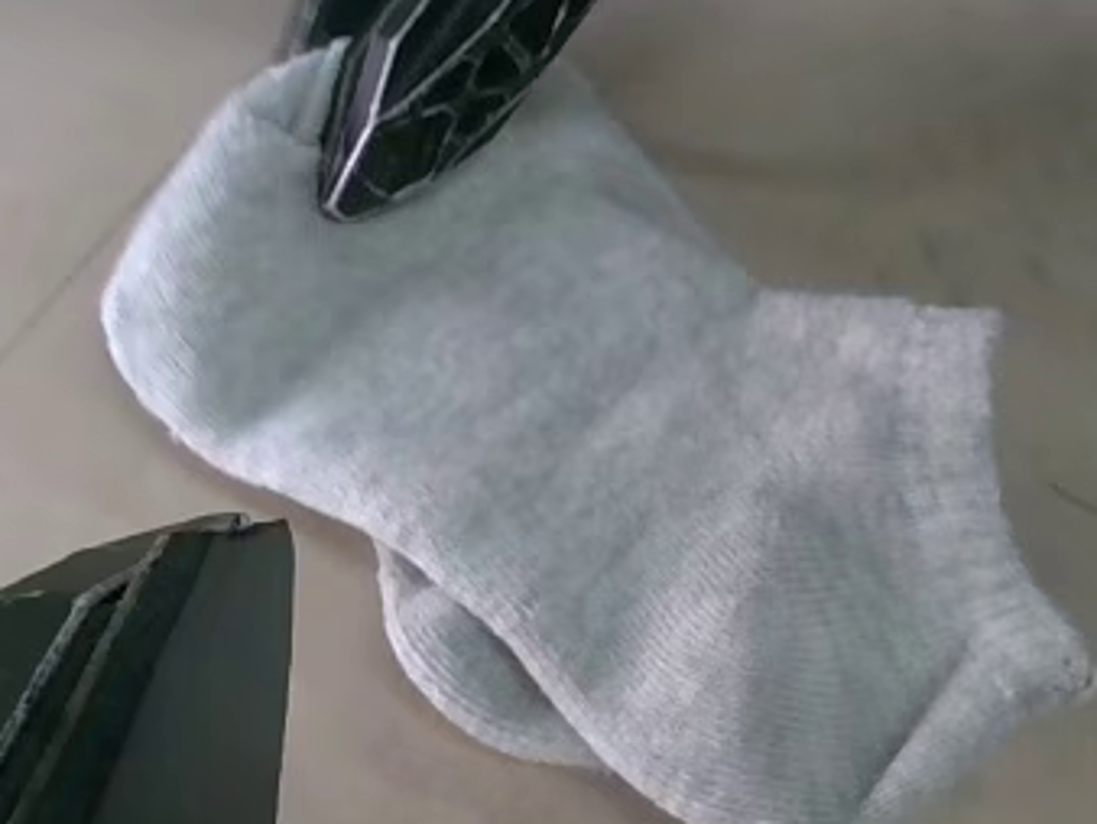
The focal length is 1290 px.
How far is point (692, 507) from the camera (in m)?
0.192
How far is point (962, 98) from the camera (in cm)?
26.2
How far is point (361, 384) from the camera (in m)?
0.214
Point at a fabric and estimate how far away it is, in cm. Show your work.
Pixel: (679, 507)
Edge pixels: (158, 198), (1052, 707)
Size in the image = √((1052 - 158)² + (707 - 198)²) = 1029 px
Real size ≈ 16.9 cm
Distance from the camera = focal length × real size / size in the image = 1290 × 16.9 / 1029 = 21.2 cm
